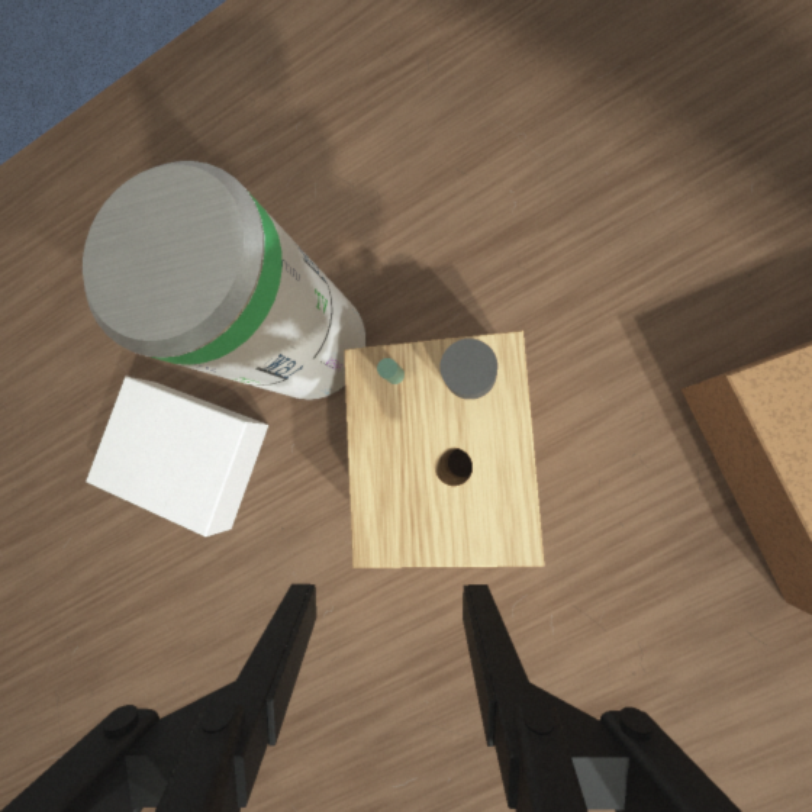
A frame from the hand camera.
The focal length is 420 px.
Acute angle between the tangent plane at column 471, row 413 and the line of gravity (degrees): 90
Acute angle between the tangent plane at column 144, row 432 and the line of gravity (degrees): 90
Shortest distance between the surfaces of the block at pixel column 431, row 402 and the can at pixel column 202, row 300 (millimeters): 10
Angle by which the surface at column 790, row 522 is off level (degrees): 90
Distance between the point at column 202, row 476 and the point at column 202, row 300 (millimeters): 133
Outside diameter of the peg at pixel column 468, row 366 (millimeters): 22
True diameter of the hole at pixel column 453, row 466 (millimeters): 16
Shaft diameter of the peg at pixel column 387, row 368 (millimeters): 8
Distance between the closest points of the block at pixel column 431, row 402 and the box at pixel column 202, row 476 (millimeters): 68
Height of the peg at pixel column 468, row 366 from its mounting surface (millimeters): 15
